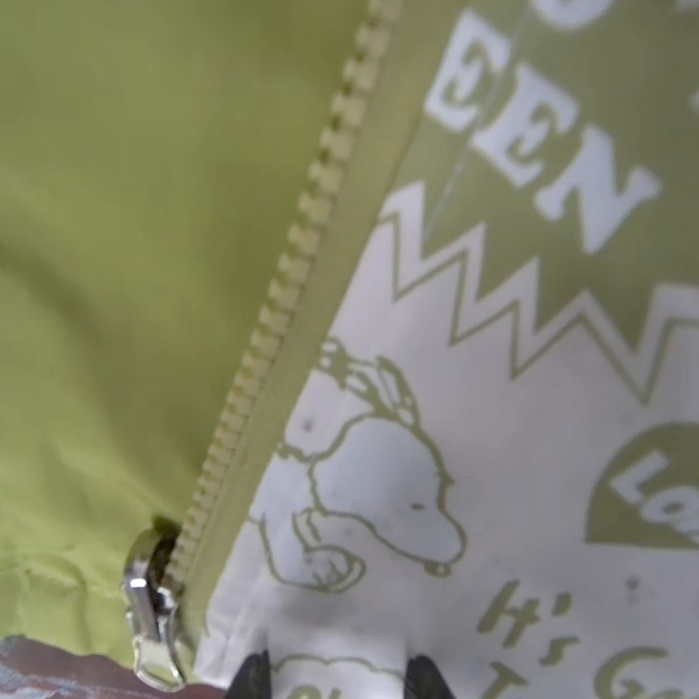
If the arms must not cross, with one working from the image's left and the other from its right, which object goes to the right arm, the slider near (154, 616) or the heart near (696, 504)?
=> The heart.
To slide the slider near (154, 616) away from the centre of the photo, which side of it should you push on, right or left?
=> Right.
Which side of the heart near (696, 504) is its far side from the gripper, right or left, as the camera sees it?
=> Right.
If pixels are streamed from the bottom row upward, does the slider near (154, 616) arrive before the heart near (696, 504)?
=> Yes.
